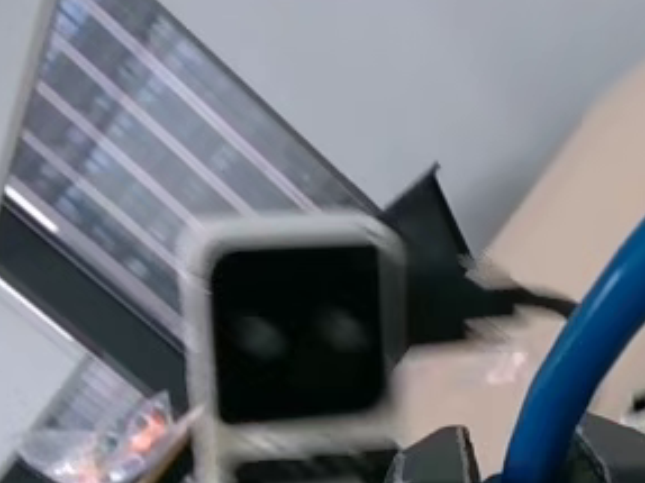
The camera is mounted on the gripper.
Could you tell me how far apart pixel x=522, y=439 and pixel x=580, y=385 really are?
0.9 cm
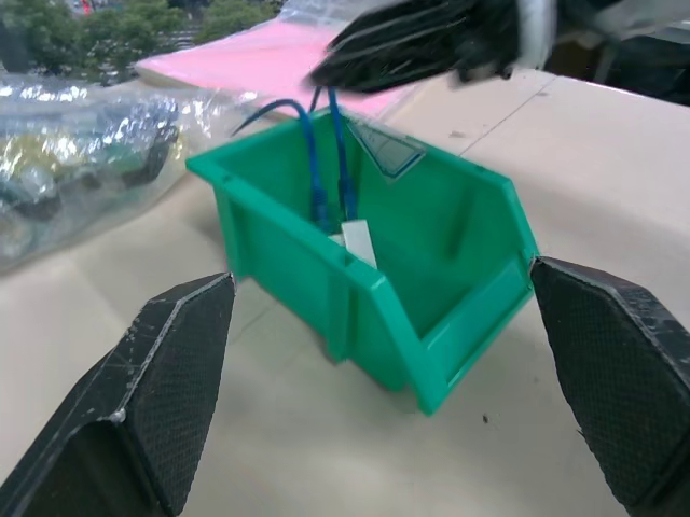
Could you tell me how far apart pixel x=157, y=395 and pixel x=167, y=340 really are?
0.8 cm
